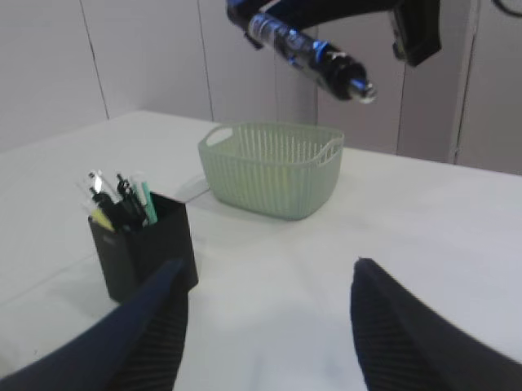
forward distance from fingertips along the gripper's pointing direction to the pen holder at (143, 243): 9.4 inches
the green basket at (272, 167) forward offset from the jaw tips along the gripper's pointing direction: 15.9 inches
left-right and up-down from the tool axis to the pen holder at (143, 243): 4.6 inches to the left, 4.7 inches down
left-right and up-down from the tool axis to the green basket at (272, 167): 0.4 inches to the right, 3.8 inches down
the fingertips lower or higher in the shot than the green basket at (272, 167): lower
